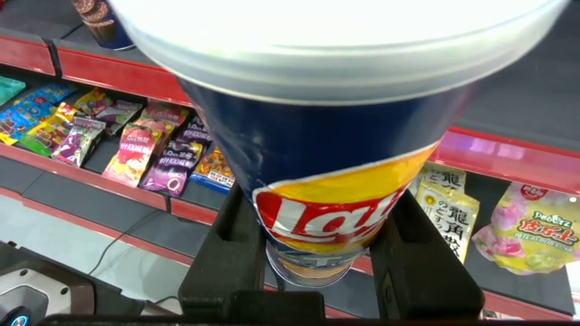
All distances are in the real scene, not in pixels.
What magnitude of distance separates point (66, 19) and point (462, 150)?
0.546 meters

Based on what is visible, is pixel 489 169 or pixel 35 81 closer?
pixel 489 169

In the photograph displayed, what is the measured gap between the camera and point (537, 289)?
1.923 feet

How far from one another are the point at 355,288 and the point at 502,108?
2.683 ft

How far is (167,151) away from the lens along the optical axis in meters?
0.791

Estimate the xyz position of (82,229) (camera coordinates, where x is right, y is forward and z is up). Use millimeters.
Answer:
(-820, 1183, -259)

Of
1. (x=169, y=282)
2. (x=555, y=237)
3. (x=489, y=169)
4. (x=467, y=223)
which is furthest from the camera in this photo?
(x=169, y=282)

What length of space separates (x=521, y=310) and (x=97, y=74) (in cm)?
83.9

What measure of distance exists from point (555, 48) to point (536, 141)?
17.2 centimetres

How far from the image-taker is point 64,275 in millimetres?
347

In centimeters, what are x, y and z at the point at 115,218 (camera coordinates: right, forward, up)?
(-65.4, 112.2, -20.4)

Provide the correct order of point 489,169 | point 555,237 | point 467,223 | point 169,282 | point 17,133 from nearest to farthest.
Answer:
1. point 489,169
2. point 555,237
3. point 467,223
4. point 17,133
5. point 169,282

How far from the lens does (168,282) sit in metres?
1.097

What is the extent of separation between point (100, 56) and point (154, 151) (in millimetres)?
438

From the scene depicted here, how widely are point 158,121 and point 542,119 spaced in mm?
822

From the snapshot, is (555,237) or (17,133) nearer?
(555,237)

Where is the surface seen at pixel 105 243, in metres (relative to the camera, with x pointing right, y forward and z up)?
(-0.709, 1.150, -0.304)

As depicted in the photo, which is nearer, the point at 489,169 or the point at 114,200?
the point at 489,169

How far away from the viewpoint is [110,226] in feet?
3.636

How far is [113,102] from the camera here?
3.036 feet

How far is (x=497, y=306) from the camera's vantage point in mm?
597

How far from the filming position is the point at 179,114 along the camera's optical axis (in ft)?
2.817

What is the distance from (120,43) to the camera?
36.1 centimetres
